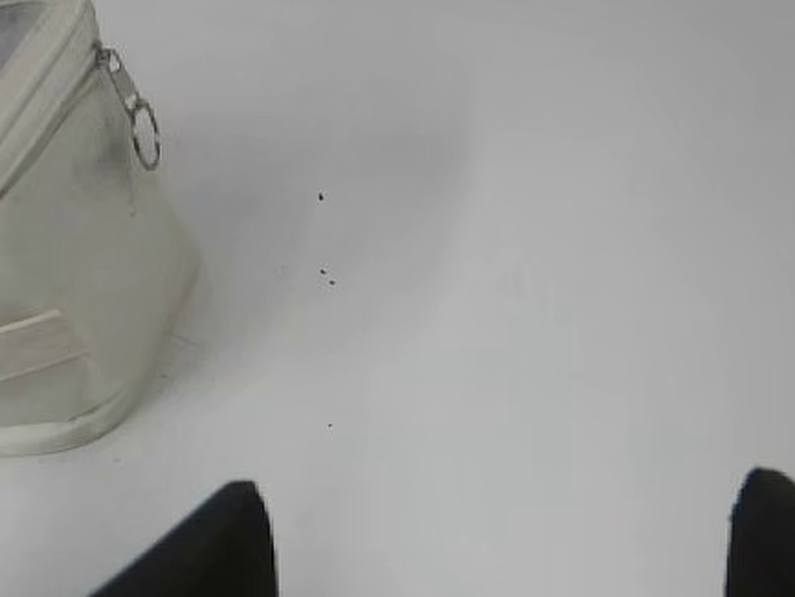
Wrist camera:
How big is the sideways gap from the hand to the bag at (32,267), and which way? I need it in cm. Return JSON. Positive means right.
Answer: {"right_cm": -16.5}
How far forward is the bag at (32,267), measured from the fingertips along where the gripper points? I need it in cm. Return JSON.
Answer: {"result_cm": 21.6}
